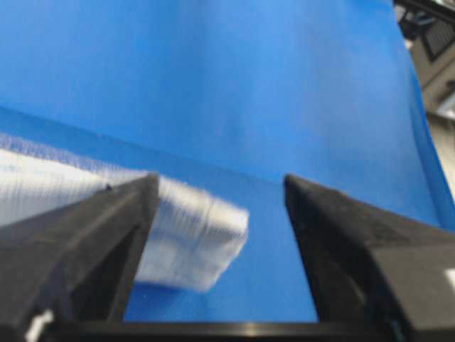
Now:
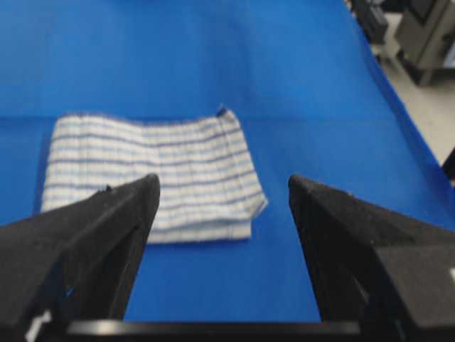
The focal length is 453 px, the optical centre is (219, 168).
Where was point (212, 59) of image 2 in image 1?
[197, 48]
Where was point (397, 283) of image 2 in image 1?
on the gripper
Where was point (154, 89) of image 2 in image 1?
[86, 72]
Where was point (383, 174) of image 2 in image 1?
hidden
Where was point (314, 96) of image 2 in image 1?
[334, 157]
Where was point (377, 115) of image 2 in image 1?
[416, 215]
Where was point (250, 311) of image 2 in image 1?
out of view
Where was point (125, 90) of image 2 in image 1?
[33, 60]
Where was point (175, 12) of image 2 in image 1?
out of view
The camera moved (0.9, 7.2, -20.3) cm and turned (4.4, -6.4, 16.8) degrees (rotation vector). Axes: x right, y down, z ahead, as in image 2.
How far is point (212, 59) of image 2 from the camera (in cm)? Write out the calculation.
In image 1: (197, 48)
Lens distortion: small
Without the rotation = (197, 48) rotated by (-4.4, 6.4, -16.8) degrees = (219, 88)
Shift in y = 88 - 59 = 29 px
Pixels from centre = 88 - 168 = -80 px
Depth = (focal length × move down - pixels from centre × move ahead) / shift = (453 × 7.2 - (-80) × (-20.3)) / 29 = (3261.6 - 1624) / 29 = 1637.6 / 29 = 56.5 cm
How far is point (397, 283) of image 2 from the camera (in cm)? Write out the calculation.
In image 1: it moves with the camera, so can't triangulate
Depth ≈ 8.7 cm
